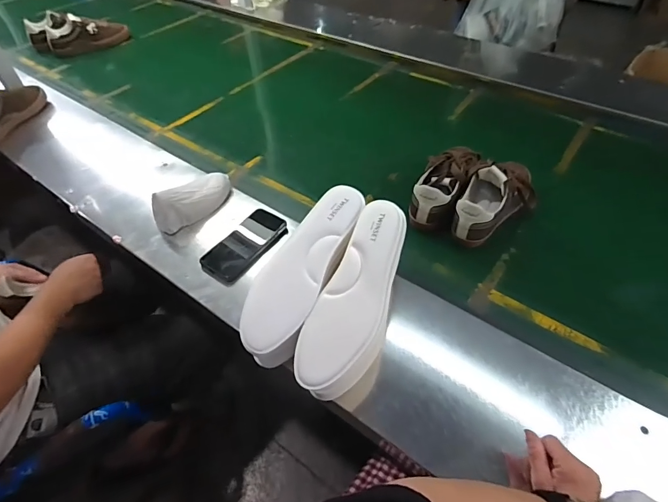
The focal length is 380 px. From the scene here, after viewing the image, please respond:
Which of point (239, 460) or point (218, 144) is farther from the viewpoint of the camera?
point (239, 460)

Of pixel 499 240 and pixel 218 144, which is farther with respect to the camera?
pixel 218 144

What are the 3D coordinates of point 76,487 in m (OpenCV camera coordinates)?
(-0.673, 0.616, 1.002)

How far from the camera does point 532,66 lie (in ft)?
4.631

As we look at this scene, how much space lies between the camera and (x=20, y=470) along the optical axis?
63.5cm

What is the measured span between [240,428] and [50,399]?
1.932 ft

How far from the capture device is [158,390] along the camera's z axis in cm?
87.8

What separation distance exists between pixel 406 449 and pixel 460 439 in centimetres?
7.1

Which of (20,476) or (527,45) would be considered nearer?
(20,476)

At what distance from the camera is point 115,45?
1.391 metres

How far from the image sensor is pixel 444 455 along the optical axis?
0.479 m

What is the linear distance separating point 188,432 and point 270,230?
812 millimetres

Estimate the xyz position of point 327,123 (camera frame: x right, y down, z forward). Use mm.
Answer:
(-18, -332, 1002)

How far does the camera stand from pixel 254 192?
844mm

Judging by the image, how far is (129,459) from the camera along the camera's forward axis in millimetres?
1081

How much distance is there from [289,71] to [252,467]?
1.205m

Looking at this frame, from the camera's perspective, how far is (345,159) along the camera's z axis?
93.8 centimetres

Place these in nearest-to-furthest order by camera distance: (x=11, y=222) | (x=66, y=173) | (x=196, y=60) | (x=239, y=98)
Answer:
(x=66, y=173)
(x=239, y=98)
(x=196, y=60)
(x=11, y=222)

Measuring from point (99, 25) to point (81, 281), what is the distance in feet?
3.606

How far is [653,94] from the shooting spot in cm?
106.8

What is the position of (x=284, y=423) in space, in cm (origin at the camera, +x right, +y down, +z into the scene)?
(-15.3, 52.8, 117.5)

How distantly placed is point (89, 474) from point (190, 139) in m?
0.928

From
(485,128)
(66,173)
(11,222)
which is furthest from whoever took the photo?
(11,222)
